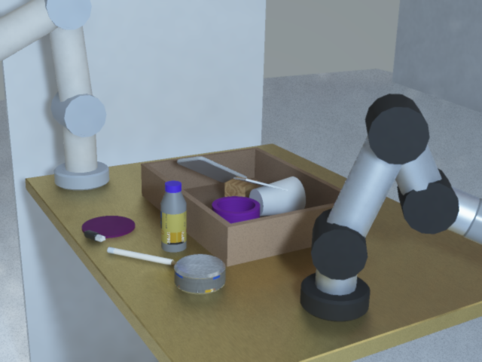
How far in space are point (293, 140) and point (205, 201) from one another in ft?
10.177

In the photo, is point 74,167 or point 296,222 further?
point 74,167

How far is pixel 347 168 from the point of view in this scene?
3.972 m

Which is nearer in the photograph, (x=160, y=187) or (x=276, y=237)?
(x=276, y=237)

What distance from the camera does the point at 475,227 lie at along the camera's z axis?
991 mm

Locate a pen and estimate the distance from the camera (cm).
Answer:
(141, 256), 119.1 cm

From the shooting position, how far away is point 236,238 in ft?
3.839

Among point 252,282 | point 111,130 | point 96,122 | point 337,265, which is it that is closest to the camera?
point 337,265

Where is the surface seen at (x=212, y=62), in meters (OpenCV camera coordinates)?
(-0.080, -0.325, 1.847)

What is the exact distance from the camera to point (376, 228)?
1354 mm

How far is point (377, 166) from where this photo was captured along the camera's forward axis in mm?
945

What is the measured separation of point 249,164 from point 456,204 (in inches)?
27.43

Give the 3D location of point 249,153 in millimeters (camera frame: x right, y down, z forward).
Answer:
(21, -66, 1602)

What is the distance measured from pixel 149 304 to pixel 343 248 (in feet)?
1.035

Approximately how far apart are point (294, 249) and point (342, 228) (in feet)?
0.918

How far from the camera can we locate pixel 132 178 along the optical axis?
1612 mm

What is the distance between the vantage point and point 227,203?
1.357 meters

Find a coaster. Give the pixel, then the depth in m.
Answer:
(110, 225), 1.327 m

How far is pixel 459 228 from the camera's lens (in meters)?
1.005
